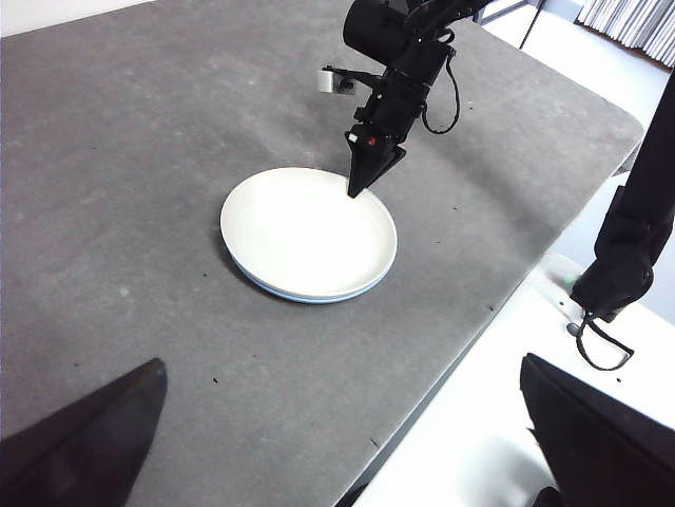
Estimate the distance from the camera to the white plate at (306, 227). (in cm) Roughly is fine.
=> 58
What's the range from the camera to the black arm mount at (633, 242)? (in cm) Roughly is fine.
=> 50
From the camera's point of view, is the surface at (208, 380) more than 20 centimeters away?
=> Yes.
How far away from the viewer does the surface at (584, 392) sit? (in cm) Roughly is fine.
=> 10
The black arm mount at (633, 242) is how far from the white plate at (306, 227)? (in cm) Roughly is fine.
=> 36
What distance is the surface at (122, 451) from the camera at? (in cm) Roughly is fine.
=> 10
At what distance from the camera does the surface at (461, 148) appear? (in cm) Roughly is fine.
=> 76
